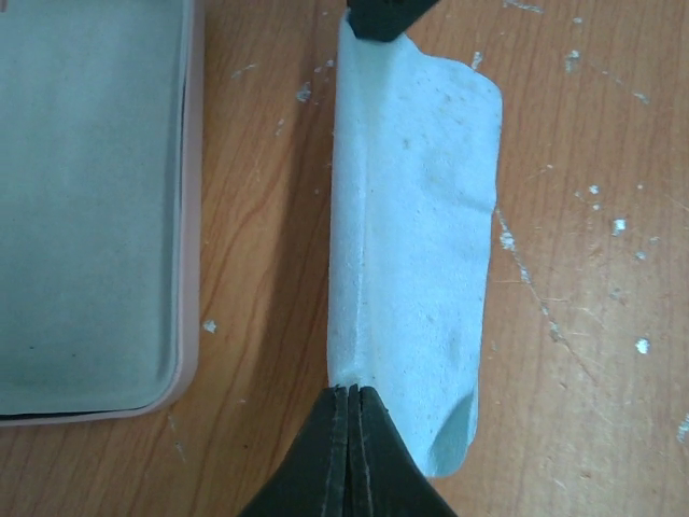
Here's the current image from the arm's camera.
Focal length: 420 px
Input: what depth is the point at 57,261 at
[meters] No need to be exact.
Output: Approximately 0.14 m.
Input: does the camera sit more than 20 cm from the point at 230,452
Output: No.
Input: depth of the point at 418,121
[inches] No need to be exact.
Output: Approximately 6 in.
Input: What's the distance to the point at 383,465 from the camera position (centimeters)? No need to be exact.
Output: Approximately 6 cm.
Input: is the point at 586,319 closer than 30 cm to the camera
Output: Yes.
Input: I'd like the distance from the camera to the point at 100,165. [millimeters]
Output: Approximately 147 mm.
